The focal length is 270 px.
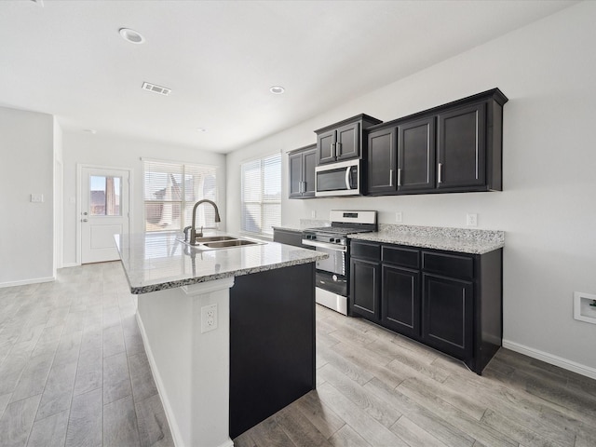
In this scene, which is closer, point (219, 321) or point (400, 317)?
point (219, 321)

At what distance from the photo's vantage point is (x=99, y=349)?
2.35 metres

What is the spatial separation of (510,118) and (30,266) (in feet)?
21.8

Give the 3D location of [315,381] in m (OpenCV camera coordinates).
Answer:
(0.12, 1.09, 1.85)

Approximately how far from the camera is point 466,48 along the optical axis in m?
2.56

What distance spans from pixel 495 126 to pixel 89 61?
3929 mm

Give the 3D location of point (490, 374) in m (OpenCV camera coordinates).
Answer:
(1.44, 1.14, 2.00)

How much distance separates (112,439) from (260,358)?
2.89 feet

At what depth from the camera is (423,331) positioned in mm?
2334

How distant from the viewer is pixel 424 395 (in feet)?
5.83

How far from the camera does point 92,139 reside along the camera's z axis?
5633 millimetres

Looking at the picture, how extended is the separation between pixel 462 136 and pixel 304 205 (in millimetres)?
2692

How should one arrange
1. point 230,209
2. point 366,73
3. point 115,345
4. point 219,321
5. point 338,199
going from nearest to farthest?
1. point 219,321
2. point 115,345
3. point 366,73
4. point 338,199
5. point 230,209

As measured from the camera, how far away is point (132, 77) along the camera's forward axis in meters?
3.08

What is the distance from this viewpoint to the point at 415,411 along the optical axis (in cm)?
164

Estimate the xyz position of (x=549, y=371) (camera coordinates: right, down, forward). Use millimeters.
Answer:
(1925, 1128, 2041)

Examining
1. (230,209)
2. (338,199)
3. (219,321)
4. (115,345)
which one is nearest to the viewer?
(219,321)

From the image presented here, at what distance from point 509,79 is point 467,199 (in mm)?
1081

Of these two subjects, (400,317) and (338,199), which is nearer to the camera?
(400,317)

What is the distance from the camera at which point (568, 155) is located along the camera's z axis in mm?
2057

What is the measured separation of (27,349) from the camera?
2318 millimetres

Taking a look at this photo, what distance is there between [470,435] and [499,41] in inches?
121

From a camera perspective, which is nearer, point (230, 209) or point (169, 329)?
point (169, 329)
